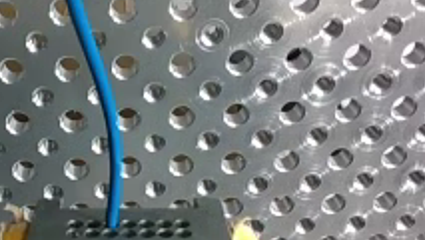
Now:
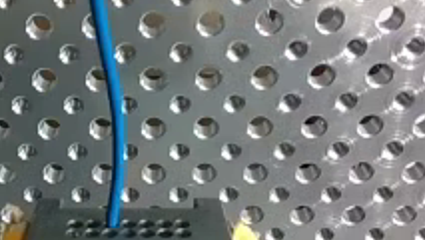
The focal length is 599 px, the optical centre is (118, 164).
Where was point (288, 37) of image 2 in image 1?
[263, 20]
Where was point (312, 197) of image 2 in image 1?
[291, 186]
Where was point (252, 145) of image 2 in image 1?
[229, 133]
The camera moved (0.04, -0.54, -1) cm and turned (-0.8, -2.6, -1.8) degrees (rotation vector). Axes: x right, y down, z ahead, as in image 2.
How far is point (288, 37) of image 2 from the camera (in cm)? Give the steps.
In image 1: (263, 20)
Lens distortion: small
With the camera's turn undone = (263, 20) rotated by (0.8, 2.6, 1.8) degrees = (297, 14)
Shift in y = 14 - 37 = -23 px
Pixels from centre = 14 - 164 = -150 px
Depth = (focal length × move down - pixels from centre × move ahead) / shift = (599 × (-0.54) - (-150) × (-1)) / (-23) = (-323.46 - 150) / (-23) = -473.46 / (-23) = 20.6 cm
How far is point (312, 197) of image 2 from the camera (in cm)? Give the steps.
In image 1: (291, 186)
Lens distortion: small
With the camera's turn undone = (291, 186) rotated by (0.8, 2.6, 1.8) degrees = (320, 184)
Shift in y = 184 - 197 = -13 px
Pixels from centre = 184 - 164 = 20 px
Depth = (focal length × move down - pixels from centre × move ahead) / shift = (599 × (-0.54) - 20 × (-1)) / (-13) = (-323.46 - (-20)) / (-13) = -303.46 / (-13) = 23.3 cm
